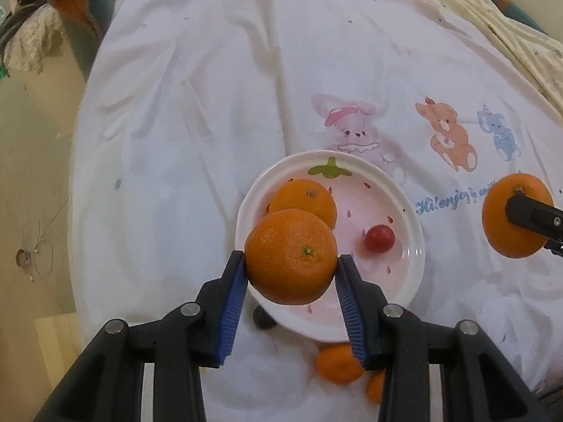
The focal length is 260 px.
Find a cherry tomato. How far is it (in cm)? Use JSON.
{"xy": [380, 238], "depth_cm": 25.8}
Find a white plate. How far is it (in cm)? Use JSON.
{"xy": [366, 196], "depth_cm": 29.4}
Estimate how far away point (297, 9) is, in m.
0.43
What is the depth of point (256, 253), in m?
0.11
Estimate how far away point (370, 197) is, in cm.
29.4
